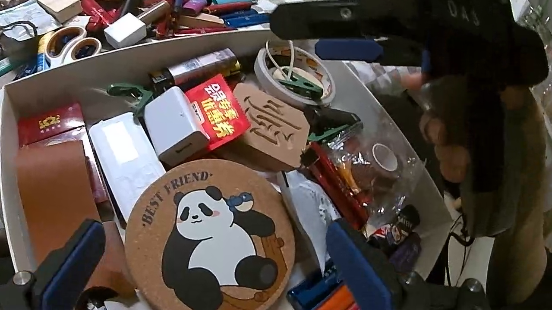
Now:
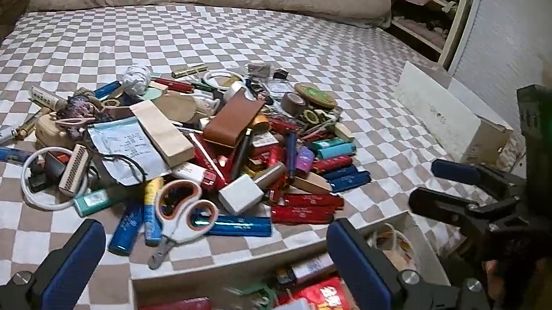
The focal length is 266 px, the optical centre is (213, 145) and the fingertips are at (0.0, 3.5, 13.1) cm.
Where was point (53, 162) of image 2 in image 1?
out of view
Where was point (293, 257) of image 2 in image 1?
[168, 58]
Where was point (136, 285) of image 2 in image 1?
[8, 92]
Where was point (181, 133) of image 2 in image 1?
out of view
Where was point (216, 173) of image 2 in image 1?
[101, 17]
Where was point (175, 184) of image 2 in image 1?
[63, 31]
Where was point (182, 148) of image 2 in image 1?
[69, 4]
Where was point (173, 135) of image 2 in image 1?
out of view
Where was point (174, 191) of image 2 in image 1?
[62, 38]
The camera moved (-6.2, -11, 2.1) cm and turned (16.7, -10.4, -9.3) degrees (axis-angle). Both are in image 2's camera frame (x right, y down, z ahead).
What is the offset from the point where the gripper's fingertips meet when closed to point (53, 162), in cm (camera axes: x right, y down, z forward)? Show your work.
Same point in image 1: out of view, so can't triangulate
Depth by eye ≈ 25.4 cm
Right of the camera ≈ -17.6 cm
Down from the camera ≈ 1.8 cm
From the fingertips = (right, down, depth) − fingertips = (-17.6, 1.8, 25.4) − (0.0, 3.5, 13.1) = (-17.6, -1.7, 12.3) cm
Is that point where the fingertips would close? no
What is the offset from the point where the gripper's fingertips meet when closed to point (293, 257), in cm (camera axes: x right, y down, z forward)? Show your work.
Same point in image 1: (168, 58)
Lens distortion: too large to triangulate
Depth by eye ≈ 20.9 cm
Right of the camera ≈ 7.0 cm
Down from the camera ≈ 9.7 cm
From the fingertips = (right, down, depth) − fingertips = (7.0, 9.7, 20.9) − (0.0, 3.5, 13.1) = (7.0, 6.2, 7.8) cm
Is that point where the fingertips would close? no
